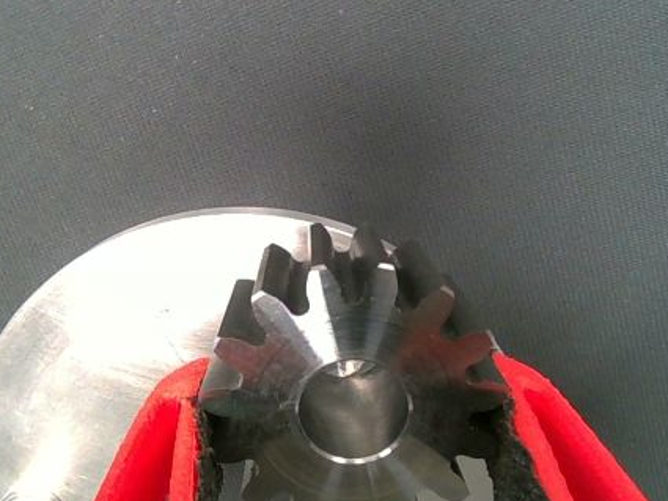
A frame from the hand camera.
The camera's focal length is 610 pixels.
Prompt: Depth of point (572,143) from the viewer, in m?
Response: 0.130m

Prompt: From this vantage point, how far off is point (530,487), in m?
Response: 0.074m

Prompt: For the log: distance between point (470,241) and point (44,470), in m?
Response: 0.113m

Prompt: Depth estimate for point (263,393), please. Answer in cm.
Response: 8.2cm

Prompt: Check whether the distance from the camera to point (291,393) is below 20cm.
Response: yes

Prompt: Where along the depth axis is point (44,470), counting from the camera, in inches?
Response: 5.5in

